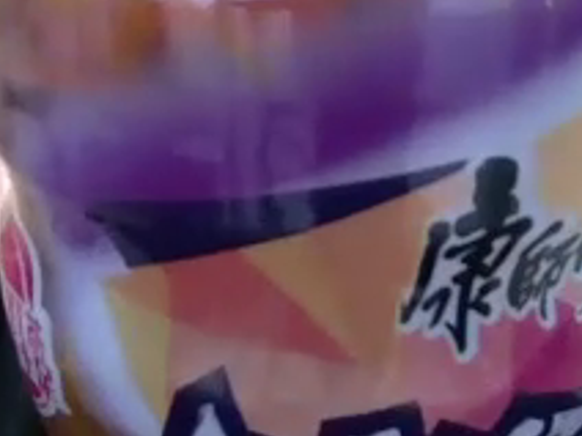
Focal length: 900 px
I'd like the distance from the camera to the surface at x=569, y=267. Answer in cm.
7.1 cm
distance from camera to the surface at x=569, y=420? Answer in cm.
7.9 cm
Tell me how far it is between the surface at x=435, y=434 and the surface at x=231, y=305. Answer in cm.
2.0 cm
